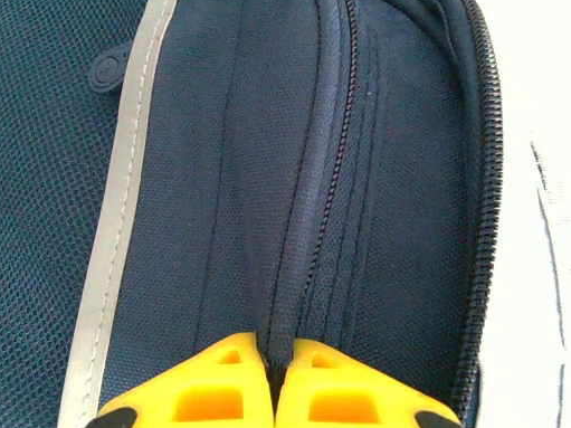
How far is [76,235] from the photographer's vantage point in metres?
0.128

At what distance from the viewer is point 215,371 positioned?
0.248 ft

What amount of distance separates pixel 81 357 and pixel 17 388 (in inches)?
0.83

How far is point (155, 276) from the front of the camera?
122 millimetres

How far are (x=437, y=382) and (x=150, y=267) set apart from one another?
0.266ft

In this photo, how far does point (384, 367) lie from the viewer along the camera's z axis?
11.0 cm

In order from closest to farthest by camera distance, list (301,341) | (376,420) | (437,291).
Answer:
(376,420)
(301,341)
(437,291)

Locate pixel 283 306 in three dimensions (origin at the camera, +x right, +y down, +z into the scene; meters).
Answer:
(0.000, 0.019, 0.090)

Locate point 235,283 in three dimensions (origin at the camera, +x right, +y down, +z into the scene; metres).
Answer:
(-0.013, 0.018, 0.116)

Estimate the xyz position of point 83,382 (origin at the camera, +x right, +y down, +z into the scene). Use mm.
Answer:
(-55, 46, 119)

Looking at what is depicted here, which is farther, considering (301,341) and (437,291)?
(437,291)

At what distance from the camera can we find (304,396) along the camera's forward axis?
0.228ft

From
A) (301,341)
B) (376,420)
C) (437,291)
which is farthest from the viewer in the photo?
(437,291)

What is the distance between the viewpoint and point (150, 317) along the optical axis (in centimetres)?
12.0

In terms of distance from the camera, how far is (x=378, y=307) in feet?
0.373

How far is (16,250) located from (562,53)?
52.1cm

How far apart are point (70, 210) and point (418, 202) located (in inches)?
3.97

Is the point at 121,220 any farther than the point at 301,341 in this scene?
Yes

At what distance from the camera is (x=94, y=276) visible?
124 millimetres

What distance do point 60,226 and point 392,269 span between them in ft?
0.317

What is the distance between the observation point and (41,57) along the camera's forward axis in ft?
0.463
